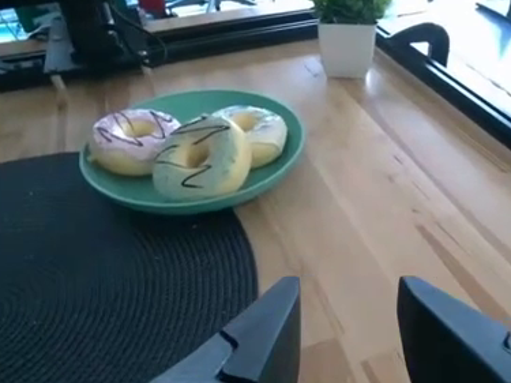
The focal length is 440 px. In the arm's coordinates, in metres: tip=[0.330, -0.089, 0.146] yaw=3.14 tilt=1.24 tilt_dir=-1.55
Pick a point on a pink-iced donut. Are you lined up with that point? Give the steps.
Pink-iced donut: pixel (130, 134)
Where the gripper would land if it went straight down: below the picture
Gap right in the picture ≈ -0.181 m
Gap up in the picture ≈ 0.280 m
Picture right, in the arm's axes = (cos(yaw), sin(yaw)) = (cos(3.14), sin(3.14)) = (-1.000, 0.002)
Picture up, in the arm's axes = (-sin(yaw), cos(yaw)) = (-0.002, -1.000)
Move = gap right × picture right + gap up × picture up = -0.181 × (-1.000, 0.002) + 0.280 × (-0.002, -1.000) = (0.180, -0.280) m
Goal = tip + move = (0.330, -0.089) + (0.180, -0.280) = (0.510, -0.369) m
Distance to move = √(0.180² + (-0.280)²) = 0.333 m
Lined up (within 0.02 m)? 0.333 ≥ 0.02, so no
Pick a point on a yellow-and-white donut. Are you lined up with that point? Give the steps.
Yellow-and-white donut: pixel (205, 157)
Where the gripper would land if it went straight down: below the picture
Gap right in the picture ≈ -0.104 m
Gap up in the picture ≈ 0.235 m
Picture right, in the arm's axes = (cos(yaw), sin(yaw)) = (cos(3.14), sin(3.14)) = (-1.000, 0.002)
Picture up, in the arm's axes = (-sin(yaw), cos(yaw)) = (-0.002, -1.000)
Move = gap right × picture right + gap up × picture up = -0.104 × (-1.000, 0.002) + 0.235 × (-0.002, -1.000) = (0.104, -0.235) m
Goal = tip + move = (0.330, -0.089) + (0.104, -0.235) = (0.434, -0.324) m
Distance to move = √(0.104² + (-0.235)²) = 0.257 m
Lined up (within 0.02 m)? 0.257 ≥ 0.02, so no
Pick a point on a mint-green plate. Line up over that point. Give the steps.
Mint-green plate: pixel (130, 191)
Where the gripper would land if it went straight down: below the picture
Gap right in the picture ≈ -0.170 m
Gap up in the picture ≈ 0.225 m
Picture right, in the arm's axes = (cos(yaw), sin(yaw)) = (cos(3.14), sin(3.14)) = (-1.000, 0.002)
Picture up, in the arm's axes = (-sin(yaw), cos(yaw)) = (-0.002, -1.000)
Move = gap right × picture right + gap up × picture up = -0.170 × (-1.000, 0.002) + 0.225 × (-0.002, -1.000) = (0.170, -0.225) m
Goal = tip + move = (0.330, -0.089) + (0.170, -0.225) = (0.500, -0.314) m
Distance to move = √(0.170² + (-0.225)²) = 0.282 m
Lined up before the move (within 0.02 m)? 0.282 ≥ 0.02, so no
